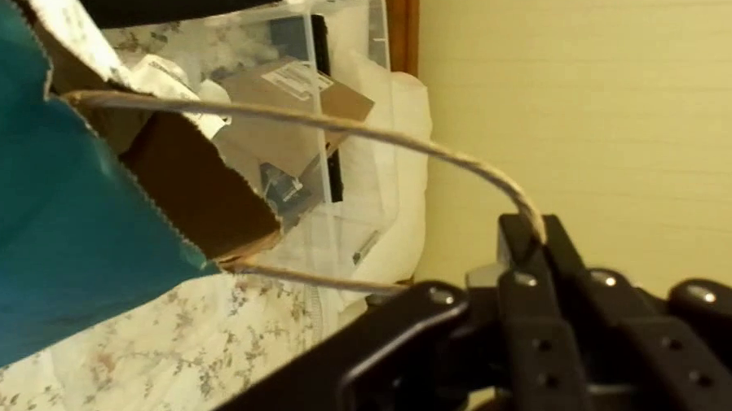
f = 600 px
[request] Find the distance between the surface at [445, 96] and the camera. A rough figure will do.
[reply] 1.9 m
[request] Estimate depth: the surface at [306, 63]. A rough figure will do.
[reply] 1.1 m
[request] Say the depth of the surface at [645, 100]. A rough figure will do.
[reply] 1.6 m
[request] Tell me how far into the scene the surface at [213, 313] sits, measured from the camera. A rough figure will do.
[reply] 1.2 m
